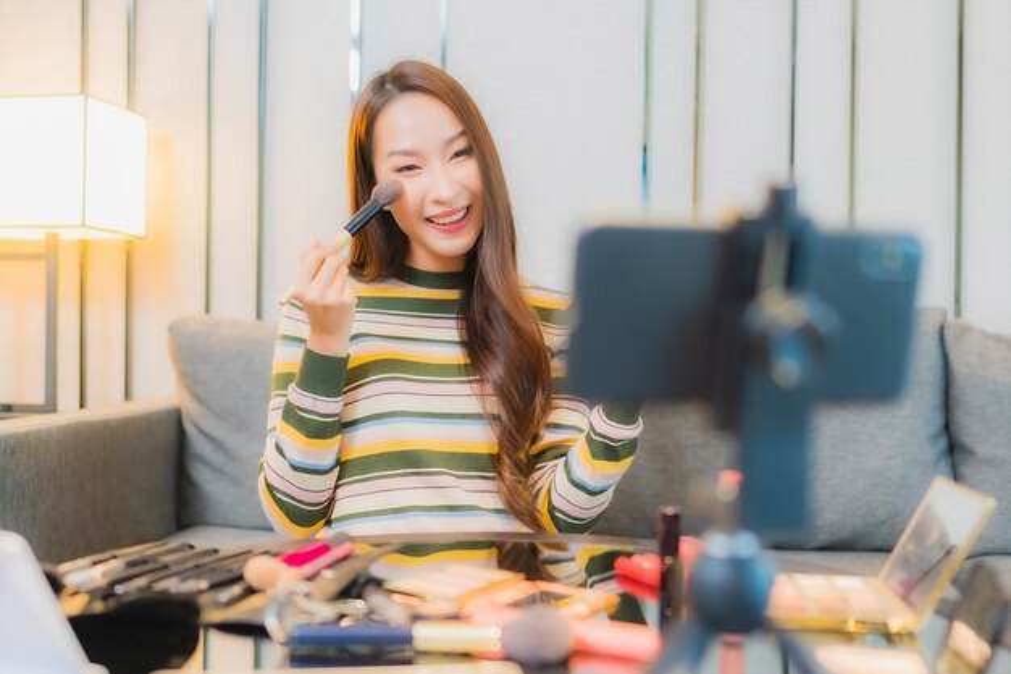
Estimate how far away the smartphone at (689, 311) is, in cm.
37.4
